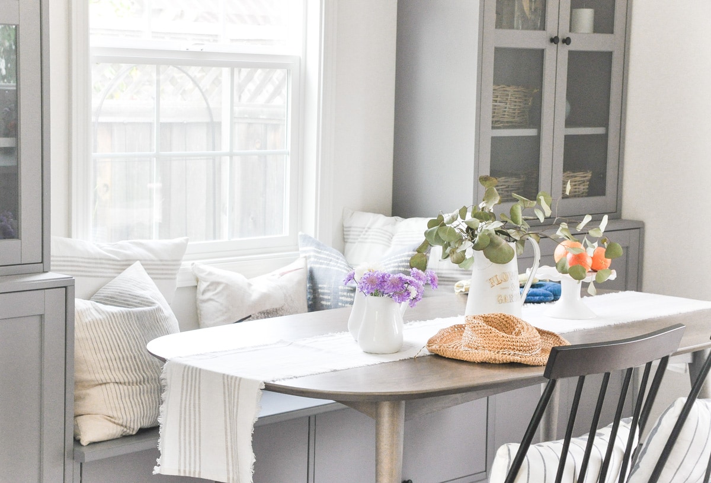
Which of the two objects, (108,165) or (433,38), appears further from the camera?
(433,38)

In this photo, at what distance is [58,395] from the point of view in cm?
217

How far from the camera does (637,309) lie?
2.51m

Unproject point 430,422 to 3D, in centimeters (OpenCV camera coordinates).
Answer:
(25, 60, 284)

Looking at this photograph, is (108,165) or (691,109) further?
(691,109)

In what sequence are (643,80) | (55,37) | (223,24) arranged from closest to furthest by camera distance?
(55,37) < (223,24) < (643,80)

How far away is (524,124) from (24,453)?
2.24 meters

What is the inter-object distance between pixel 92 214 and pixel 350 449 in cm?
114

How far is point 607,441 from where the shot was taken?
1835 millimetres

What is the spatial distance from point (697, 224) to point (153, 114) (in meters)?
2.21

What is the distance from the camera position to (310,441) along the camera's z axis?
2578mm

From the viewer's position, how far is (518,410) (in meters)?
3.09

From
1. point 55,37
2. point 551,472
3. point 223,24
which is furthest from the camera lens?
point 223,24

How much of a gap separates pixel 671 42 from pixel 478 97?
3.06ft

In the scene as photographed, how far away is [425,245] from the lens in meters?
2.15

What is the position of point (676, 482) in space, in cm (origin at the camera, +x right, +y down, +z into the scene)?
(67, 50, 178)

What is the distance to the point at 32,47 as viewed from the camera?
2.15 metres

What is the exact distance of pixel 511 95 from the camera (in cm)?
337

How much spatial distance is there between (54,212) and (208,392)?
3.77 ft

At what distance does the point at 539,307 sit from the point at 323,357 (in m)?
0.85

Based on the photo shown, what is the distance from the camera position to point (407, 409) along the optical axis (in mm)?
1833

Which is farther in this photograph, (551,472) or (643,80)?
(643,80)

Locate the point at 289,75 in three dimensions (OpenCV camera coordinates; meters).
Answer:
(-0.26, -0.65, 3.32)
